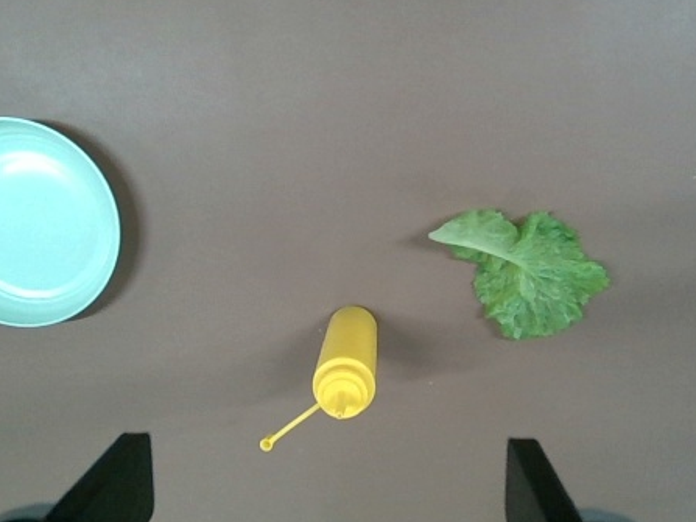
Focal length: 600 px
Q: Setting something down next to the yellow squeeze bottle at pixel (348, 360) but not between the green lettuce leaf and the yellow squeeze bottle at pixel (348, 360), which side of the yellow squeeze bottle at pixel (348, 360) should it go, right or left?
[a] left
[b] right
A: a
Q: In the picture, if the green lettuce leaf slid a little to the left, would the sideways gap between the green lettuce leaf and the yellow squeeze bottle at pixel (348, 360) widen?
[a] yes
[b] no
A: b
